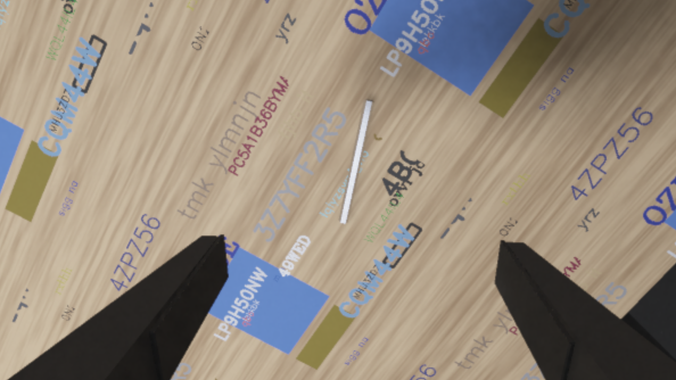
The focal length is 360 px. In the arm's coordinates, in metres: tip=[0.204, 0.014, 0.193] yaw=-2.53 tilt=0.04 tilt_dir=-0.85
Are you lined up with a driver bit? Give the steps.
Driver bit: at (356, 159)
Spot straight below the gripper: (363, 151)
Offset right in the picture: about -0.003 m
Offset up in the picture: about -0.003 m
Picture right, in the arm's axes = (cos(yaw), sin(yaw)) = (cos(-2.53), sin(-2.53)) = (-0.819, -0.574)
Picture up, in the arm's axes = (-sin(yaw), cos(yaw)) = (0.574, -0.819)
Move = offset right * picture right + offset up * picture up = -0.003 * (-0.819, -0.574) + (-0.003) * (0.574, -0.819) = (0.001, 0.004) m
New position = tip + move = (0.204, 0.014) + (0.001, 0.004) = (0.205, 0.018) m
Distance to move = sqrt(0.001^2 + 0.004^2) = 0.004 m
Lined up (within 0.02 m)? 0.004 < 0.02, so yes
